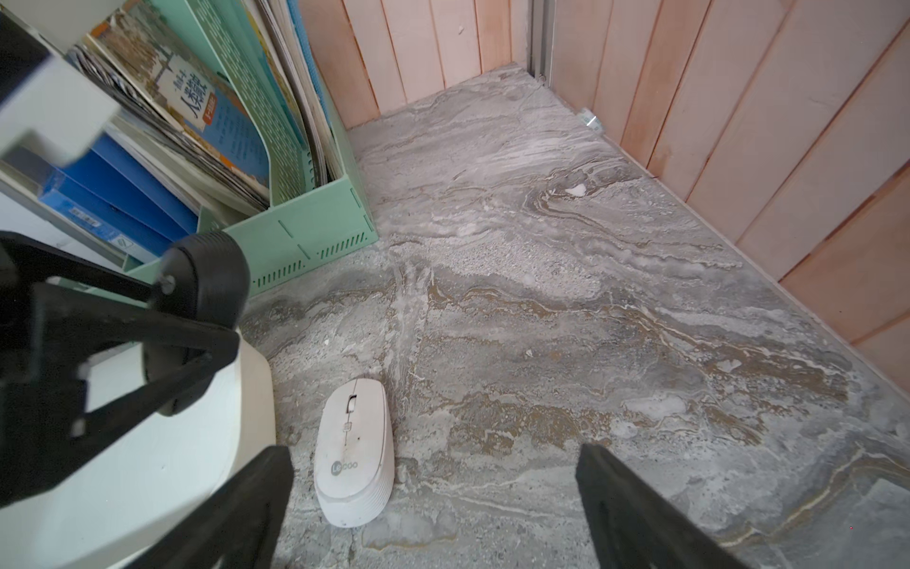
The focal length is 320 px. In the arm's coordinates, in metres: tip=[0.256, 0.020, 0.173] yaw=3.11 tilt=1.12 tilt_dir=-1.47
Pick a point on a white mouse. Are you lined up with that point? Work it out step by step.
White mouse: at (355, 455)
Spot straight below the gripper: (495, 504)
Error right in the image: about -0.097 m
Error up in the image: about 0.027 m
Image right, in the arm's axes = (cos(yaw), sin(yaw)) = (cos(3.11), sin(3.11)) = (-1.000, 0.032)
Image up, in the arm's axes = (-sin(yaw), cos(yaw)) = (-0.032, -1.000)
Move = error right * image right + error up * image up = -0.097 * (-1.000, 0.032) + 0.027 * (-0.032, -1.000) = (0.096, -0.030) m
New position = tip + move = (0.256, 0.020) + (0.096, -0.030) = (0.352, -0.010) m
Length of the move = sqrt(0.096^2 + (-0.030)^2) = 0.101 m
Lined up (within 0.02 m)? 0.101 >= 0.02, so no
